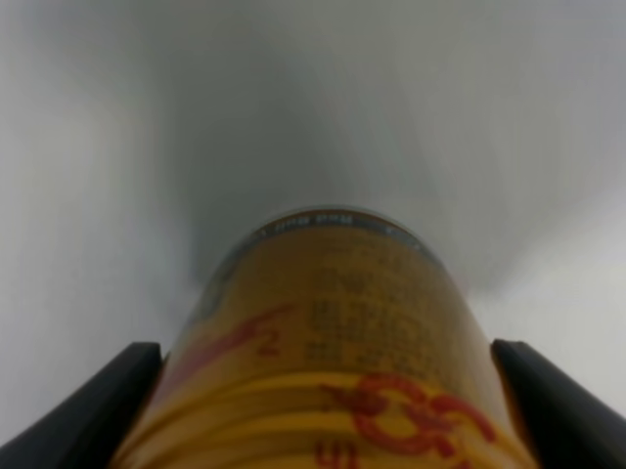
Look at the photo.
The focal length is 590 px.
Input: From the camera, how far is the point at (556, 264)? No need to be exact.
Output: 5 inches from the camera.
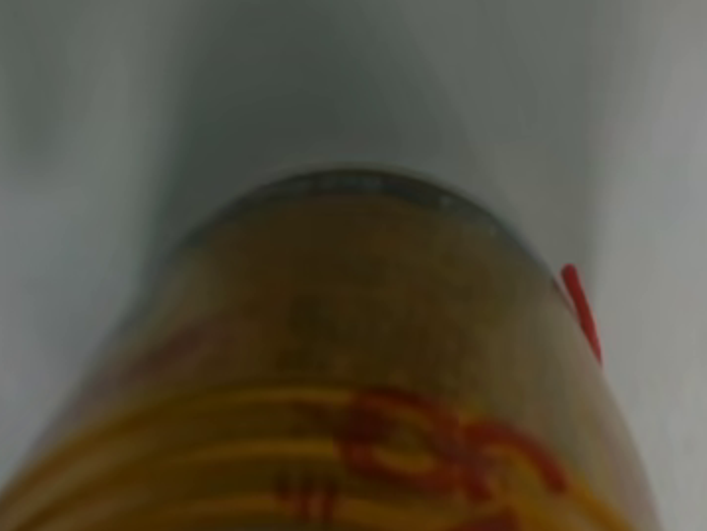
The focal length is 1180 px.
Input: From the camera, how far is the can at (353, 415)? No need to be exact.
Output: 3 inches from the camera.
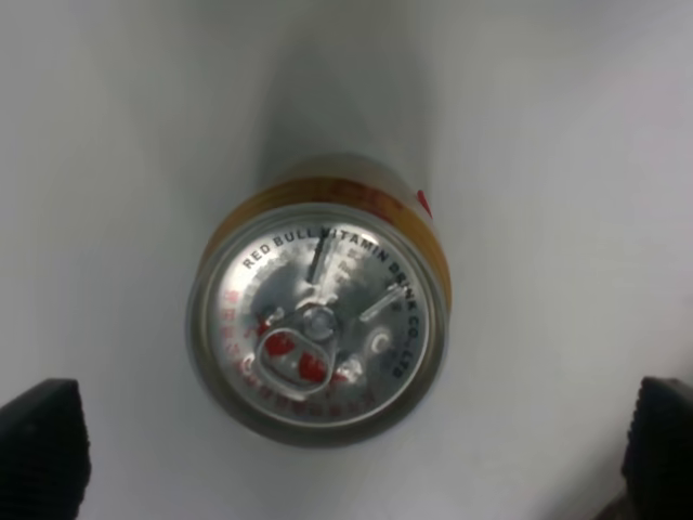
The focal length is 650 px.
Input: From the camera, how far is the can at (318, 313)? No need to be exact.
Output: 6 inches from the camera.
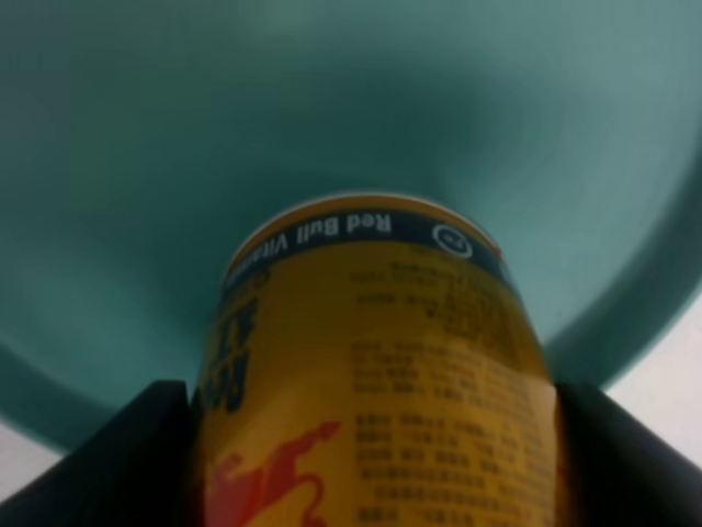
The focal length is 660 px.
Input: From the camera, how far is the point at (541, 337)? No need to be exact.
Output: 6 inches from the camera.
